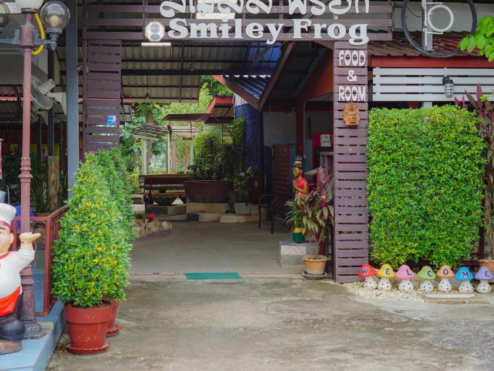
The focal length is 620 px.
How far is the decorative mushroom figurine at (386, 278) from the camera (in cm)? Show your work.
Endpoints: (386, 263), (386, 290)
Actual size ≈ 32.9 cm
Apparent size = 290 - 263 = 27 px
Depth = focal length * actual size / apparent size = 620 * 32.9 / 27 = 755.5 cm
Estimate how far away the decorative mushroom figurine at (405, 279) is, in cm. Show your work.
Endpoints: (405, 264), (405, 291)
Actual size ≈ 33.3 cm
Apparent size = 291 - 264 = 27 px
Depth = focal length * actual size / apparent size = 620 * 33.3 / 27 = 764.7 cm
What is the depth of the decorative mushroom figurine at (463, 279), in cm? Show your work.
Endpoints: (464, 266), (464, 293)
Actual size ≈ 32.5 cm
Apparent size = 293 - 266 = 27 px
Depth = focal length * actual size / apparent size = 620 * 32.5 / 27 = 746.3 cm
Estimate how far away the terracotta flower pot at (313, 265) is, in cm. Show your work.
Endpoints: (303, 260), (327, 260)
Actual size ≈ 32.7 cm
Apparent size = 327 - 303 = 24 px
Depth = focal length * actual size / apparent size = 620 * 32.7 / 24 = 844.8 cm
